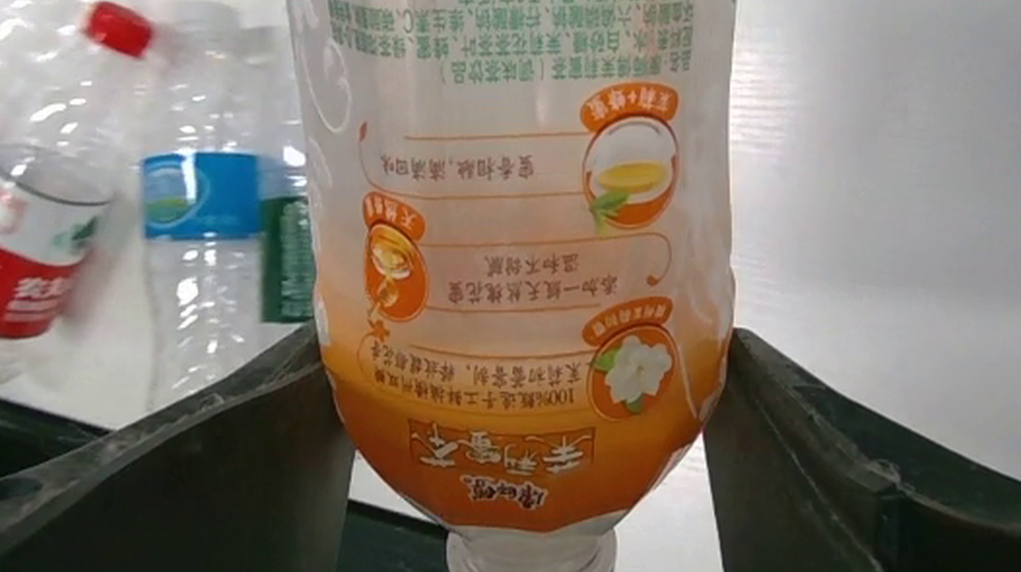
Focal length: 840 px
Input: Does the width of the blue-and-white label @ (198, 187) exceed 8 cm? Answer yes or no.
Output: No
